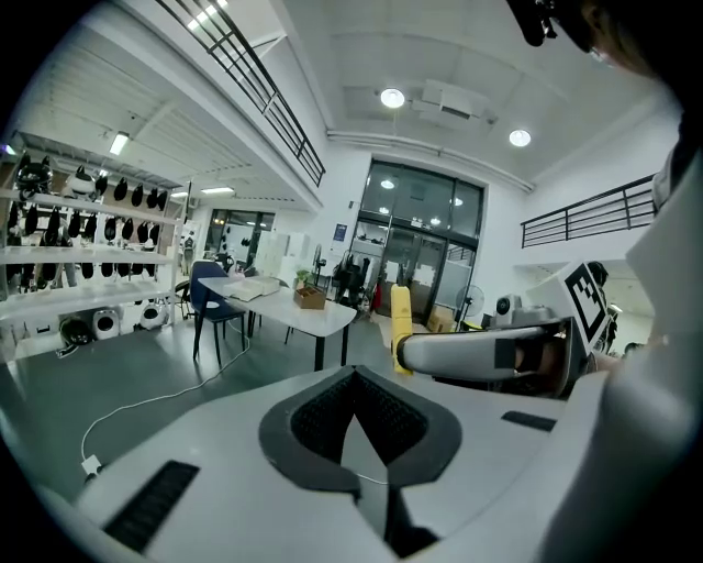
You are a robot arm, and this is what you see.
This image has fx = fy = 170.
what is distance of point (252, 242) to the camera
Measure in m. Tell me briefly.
5.14 meters or so.

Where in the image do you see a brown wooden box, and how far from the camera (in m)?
(313, 297), 1.06 meters

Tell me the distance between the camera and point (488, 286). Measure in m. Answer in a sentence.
It's roughly 3.63 meters from the lens.

